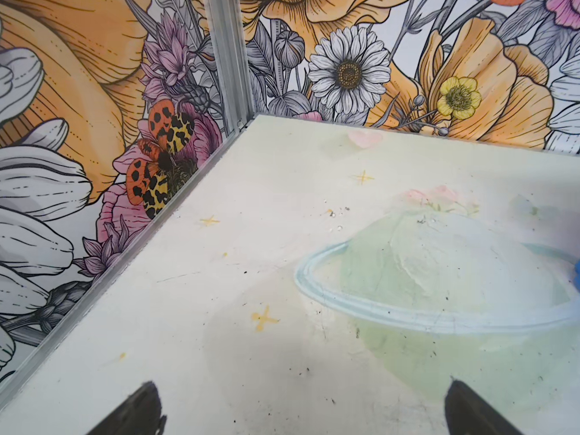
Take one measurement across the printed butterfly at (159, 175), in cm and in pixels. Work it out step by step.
True span ≈ 14.3 cm
Opposite edges: (145, 212), (184, 112)
Apparent span = √((184 - 145)² + (212 - 112)²) = 107 px
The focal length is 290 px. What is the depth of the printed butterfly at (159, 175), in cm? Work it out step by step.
Depth = focal length · true span / apparent span = 290 · 14.3 / 107 = 38.8 cm
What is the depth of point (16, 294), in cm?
25.6
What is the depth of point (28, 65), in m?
0.234
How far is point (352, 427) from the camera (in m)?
0.192
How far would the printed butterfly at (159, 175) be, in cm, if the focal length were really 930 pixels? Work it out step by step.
Depth = focal length · true span / apparent span = 930 · 14.3 / 107 = 124.3 cm
